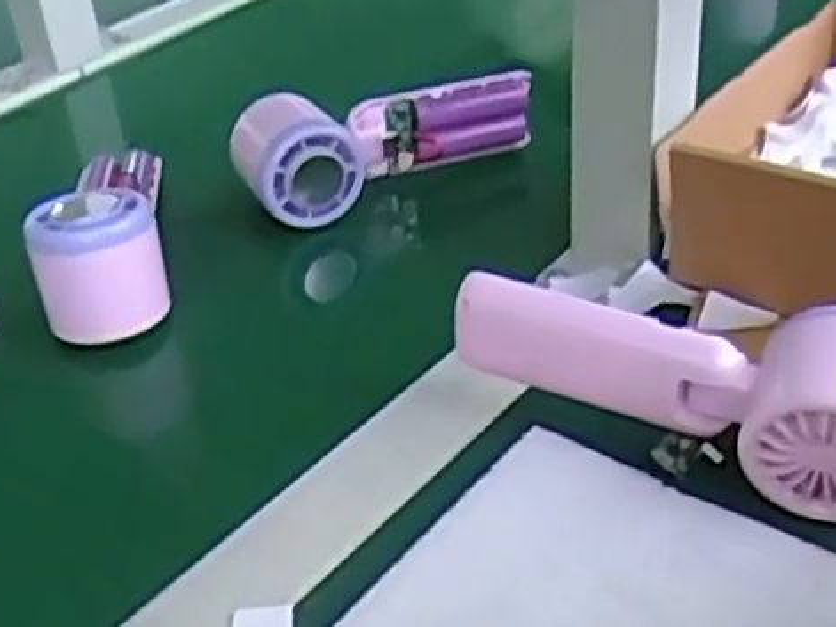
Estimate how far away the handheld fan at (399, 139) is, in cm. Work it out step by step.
Endpoints: (232, 165), (530, 137)
Real size ~ 16.1 cm
Apparent size = sqrt((530 - 232)**2 + (165 - 137)**2) = 299 px
Focal length ~ 1160 px
Depth = focal length * real size / apparent size = 1160 * 16.1 / 299 = 62.5 cm
